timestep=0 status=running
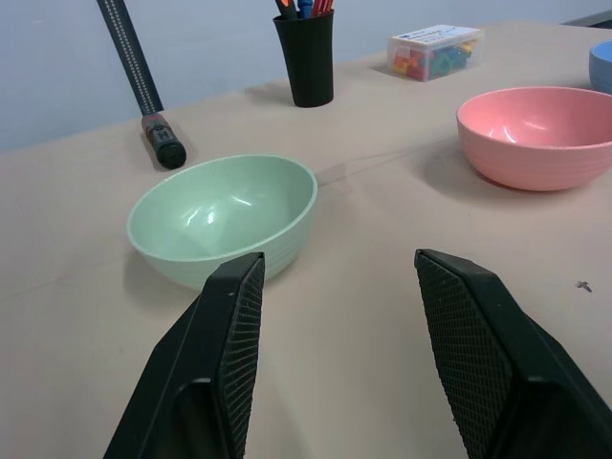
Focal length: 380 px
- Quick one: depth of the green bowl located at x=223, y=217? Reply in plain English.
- Along the camera's viewing axis, the green bowl located at x=223, y=217 is 32.3cm out.
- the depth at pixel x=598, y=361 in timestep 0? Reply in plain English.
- Pixel x=598, y=361 in timestep 0 has a depth from the camera of 18.5cm.
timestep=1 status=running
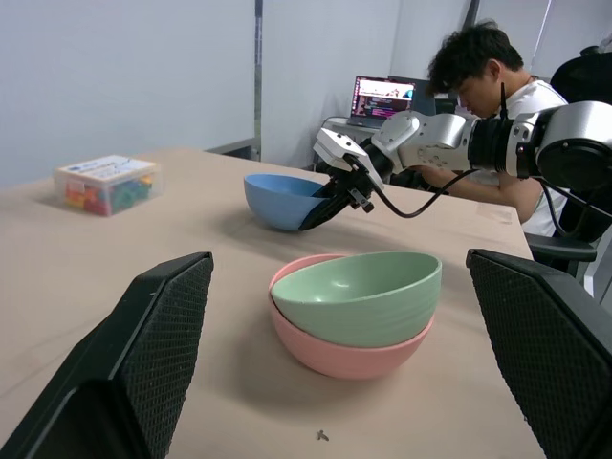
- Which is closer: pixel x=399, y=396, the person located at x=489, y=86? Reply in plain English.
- Between the person located at x=489, y=86 and pixel x=399, y=396, the nearer to the camera turns out to be pixel x=399, y=396.
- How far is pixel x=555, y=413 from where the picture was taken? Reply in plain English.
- Judging by eye, pixel x=555, y=413 is 6.6cm from the camera.
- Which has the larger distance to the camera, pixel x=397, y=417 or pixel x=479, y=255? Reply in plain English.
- Between pixel x=397, y=417 and pixel x=479, y=255, the one lying at greater depth is pixel x=397, y=417.
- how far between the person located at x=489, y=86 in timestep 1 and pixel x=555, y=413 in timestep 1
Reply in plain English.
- Pixel x=555, y=413 in timestep 1 lies at a distance from the person located at x=489, y=86 in timestep 1 of about 103.9cm.
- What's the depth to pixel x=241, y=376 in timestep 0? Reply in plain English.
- Seen from the camera, pixel x=241, y=376 in timestep 0 lies at a depth of 7.0cm.
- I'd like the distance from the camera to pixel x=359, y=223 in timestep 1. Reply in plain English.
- The depth of pixel x=359, y=223 in timestep 1 is 55.3cm.
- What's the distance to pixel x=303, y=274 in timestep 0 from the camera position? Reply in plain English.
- Judging by eye, pixel x=303, y=274 in timestep 0 is 26.8cm from the camera.
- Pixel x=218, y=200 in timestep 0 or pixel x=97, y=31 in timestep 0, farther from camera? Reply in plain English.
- Checking pixel x=218, y=200 in timestep 0 against pixel x=97, y=31 in timestep 0, the farther from the camera turns out to be pixel x=97, y=31 in timestep 0.
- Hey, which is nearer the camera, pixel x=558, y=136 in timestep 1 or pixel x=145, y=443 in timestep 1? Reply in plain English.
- Between pixel x=558, y=136 in timestep 1 and pixel x=145, y=443 in timestep 1, the lens is nearest to pixel x=145, y=443 in timestep 1.
